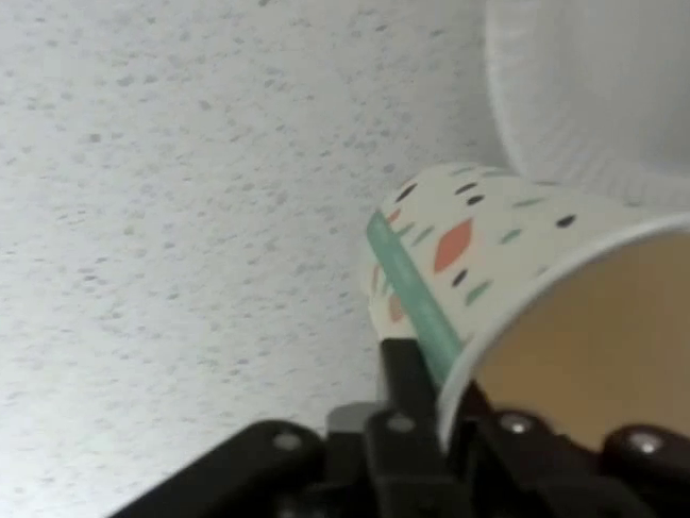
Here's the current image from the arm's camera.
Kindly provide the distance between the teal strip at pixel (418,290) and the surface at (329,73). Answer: 12.3 centimetres.
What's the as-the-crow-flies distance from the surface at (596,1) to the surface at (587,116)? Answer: 4.3 centimetres.
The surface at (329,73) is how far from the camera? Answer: 28.1 centimetres.
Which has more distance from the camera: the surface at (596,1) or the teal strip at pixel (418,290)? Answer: The surface at (596,1).
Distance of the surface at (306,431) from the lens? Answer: 12.2 centimetres.
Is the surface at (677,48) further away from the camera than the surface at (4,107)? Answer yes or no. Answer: Yes.
